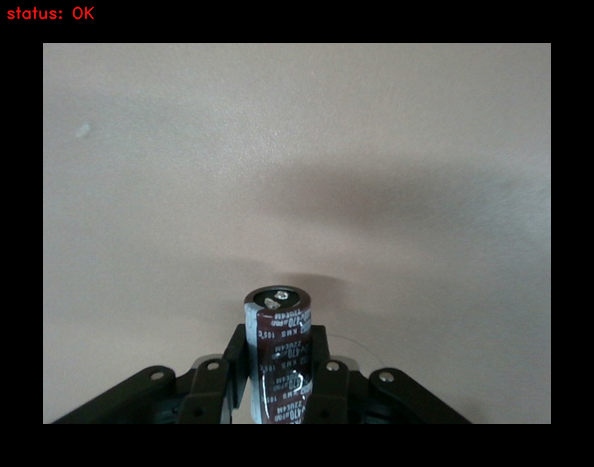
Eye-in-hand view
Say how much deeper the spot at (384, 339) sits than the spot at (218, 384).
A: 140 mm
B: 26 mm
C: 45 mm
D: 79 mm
D
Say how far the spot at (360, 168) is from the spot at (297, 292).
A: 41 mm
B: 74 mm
B
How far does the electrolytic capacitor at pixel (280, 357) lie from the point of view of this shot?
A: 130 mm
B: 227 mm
A
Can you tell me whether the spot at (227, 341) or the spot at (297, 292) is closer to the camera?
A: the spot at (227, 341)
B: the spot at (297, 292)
B
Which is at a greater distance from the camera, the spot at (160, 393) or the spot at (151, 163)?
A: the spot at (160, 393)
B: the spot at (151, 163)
B
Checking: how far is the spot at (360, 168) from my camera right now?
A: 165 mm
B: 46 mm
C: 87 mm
A
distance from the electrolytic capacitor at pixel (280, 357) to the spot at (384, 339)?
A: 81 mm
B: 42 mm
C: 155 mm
A
